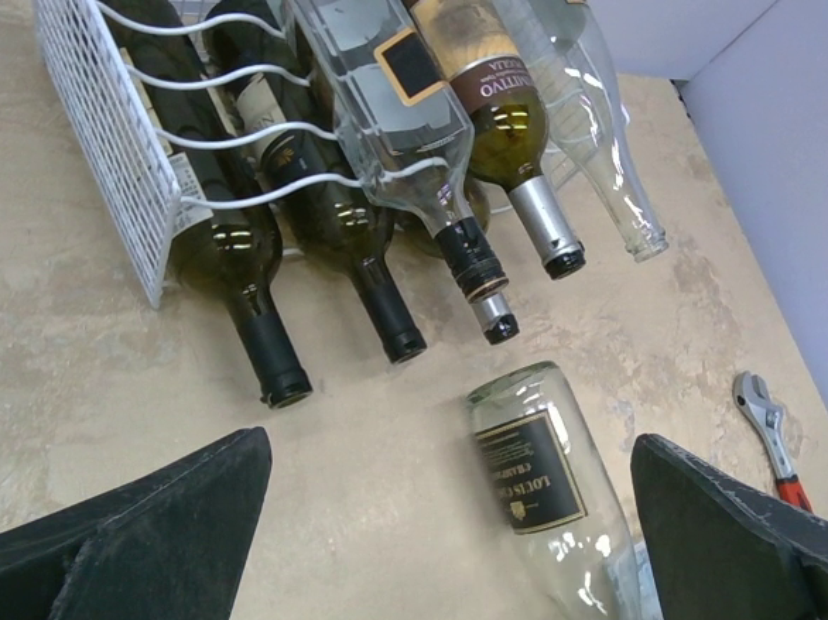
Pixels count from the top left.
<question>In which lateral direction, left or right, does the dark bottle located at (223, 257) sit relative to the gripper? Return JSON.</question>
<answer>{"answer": "left"}</answer>
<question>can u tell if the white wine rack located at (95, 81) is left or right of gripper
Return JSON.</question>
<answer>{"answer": "left"}</answer>
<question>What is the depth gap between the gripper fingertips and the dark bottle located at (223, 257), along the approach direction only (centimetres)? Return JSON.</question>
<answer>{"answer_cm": 20.8}</answer>
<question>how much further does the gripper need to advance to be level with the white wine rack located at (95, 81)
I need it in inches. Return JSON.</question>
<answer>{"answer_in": 9.6}</answer>
